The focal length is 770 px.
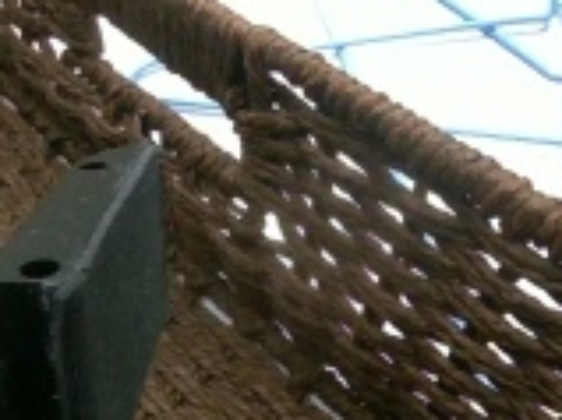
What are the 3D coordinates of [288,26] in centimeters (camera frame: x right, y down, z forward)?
(0.4, -9.1, 38.9)

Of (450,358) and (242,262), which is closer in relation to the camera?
(450,358)

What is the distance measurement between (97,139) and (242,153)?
0.083 m

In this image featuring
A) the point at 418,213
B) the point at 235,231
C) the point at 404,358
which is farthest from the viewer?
the point at 235,231

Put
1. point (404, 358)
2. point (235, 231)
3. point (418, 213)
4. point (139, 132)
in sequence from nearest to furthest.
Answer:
point (418, 213) → point (404, 358) → point (235, 231) → point (139, 132)

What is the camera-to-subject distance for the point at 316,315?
223 millimetres

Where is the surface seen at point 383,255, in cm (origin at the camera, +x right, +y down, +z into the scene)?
(2.6, 1.2, 19.3)

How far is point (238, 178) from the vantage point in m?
0.227

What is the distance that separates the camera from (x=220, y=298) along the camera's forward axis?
0.884ft

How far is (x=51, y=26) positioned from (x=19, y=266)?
0.217 meters

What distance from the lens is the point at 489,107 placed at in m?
0.344

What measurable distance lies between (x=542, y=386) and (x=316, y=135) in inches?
3.21

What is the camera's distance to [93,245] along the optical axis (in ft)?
0.278

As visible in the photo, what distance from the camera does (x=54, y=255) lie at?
8.3 centimetres

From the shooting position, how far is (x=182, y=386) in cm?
24.8

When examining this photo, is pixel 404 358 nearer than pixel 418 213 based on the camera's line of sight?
No

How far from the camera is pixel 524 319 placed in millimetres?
166

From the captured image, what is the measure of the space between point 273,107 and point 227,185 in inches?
1.55

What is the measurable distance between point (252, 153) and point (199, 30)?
3.6cm

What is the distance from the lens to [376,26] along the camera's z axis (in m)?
0.389

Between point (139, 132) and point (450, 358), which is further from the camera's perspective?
point (139, 132)

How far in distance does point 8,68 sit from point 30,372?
0.281 meters

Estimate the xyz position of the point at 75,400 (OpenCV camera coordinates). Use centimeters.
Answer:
(-2.1, 2.0, 8.0)
